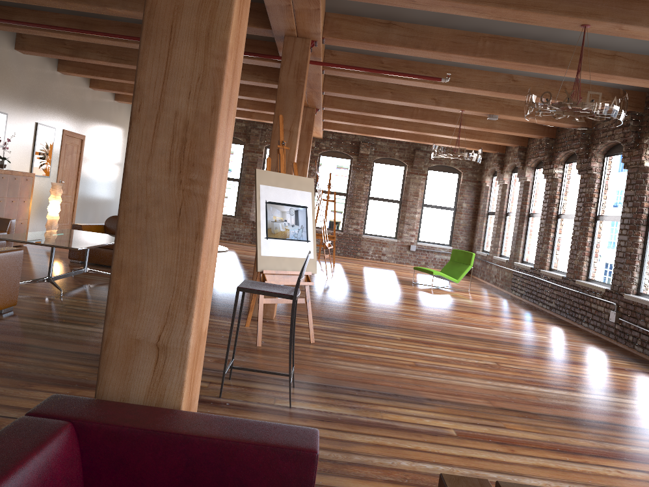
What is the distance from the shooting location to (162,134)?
1.85 m

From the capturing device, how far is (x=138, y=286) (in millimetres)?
1883

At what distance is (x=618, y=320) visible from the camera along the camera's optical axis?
777 cm

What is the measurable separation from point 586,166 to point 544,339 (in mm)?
3289

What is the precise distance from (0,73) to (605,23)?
27.6 feet

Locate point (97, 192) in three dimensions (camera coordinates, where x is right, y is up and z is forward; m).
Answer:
(-5.24, 1.19, 13.22)

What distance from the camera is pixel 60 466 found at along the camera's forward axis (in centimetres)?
155

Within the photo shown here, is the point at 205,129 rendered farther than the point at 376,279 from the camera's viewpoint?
No

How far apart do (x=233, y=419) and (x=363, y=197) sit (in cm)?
1381

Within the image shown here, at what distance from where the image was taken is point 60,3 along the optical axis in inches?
244

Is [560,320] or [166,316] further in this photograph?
[560,320]

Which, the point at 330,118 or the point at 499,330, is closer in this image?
the point at 499,330

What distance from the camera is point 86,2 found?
6.11 meters

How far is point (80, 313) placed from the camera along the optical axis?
5451 mm

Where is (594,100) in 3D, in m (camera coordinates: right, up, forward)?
(2.12, 1.12, 4.49)

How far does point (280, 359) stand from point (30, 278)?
3.73 meters

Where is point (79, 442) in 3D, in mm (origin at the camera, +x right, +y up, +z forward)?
(-707, -572, 1681)

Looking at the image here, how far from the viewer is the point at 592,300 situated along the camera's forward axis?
855 centimetres

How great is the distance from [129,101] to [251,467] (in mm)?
13135

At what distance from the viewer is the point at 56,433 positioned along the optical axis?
1.58 meters

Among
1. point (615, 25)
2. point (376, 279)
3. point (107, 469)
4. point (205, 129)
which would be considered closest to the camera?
point (107, 469)

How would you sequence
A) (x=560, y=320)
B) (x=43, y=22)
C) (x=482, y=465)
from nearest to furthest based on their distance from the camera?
(x=482, y=465)
(x=43, y=22)
(x=560, y=320)

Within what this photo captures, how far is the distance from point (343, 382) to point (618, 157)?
6.49 m
